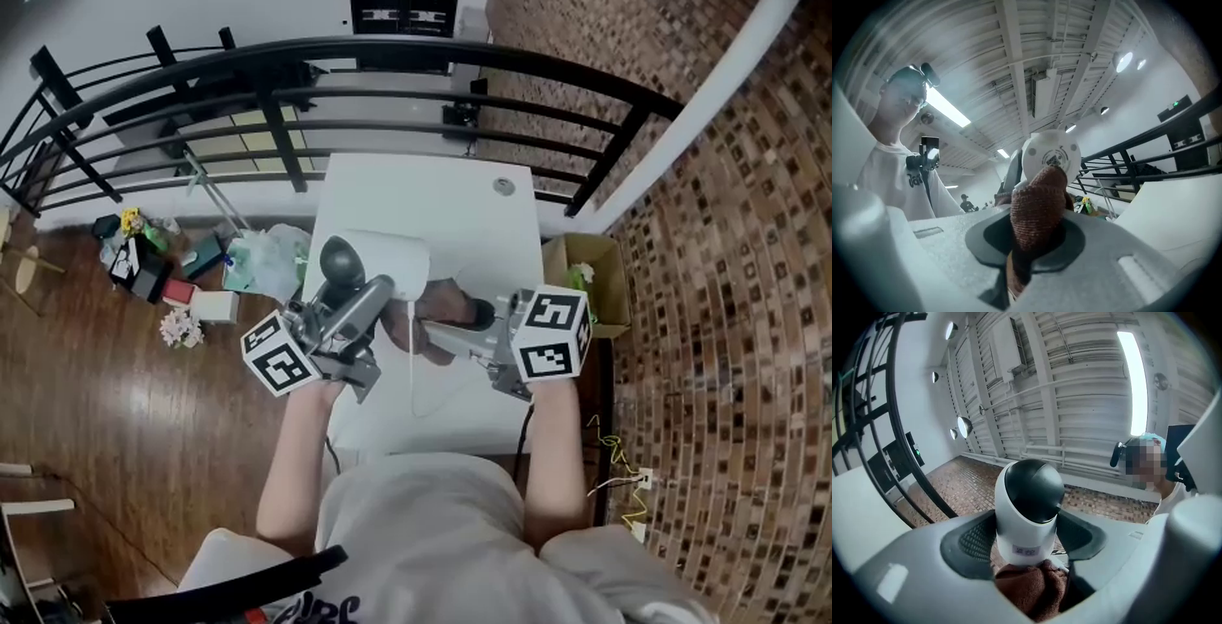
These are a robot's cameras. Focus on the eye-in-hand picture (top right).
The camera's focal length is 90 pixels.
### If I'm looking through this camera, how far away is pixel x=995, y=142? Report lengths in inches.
about 143.0 in

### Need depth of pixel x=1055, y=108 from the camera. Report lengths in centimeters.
about 348.1 cm

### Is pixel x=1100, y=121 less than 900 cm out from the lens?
yes

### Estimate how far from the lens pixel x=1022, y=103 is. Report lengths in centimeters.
about 195.8 cm

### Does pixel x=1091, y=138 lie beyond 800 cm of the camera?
no

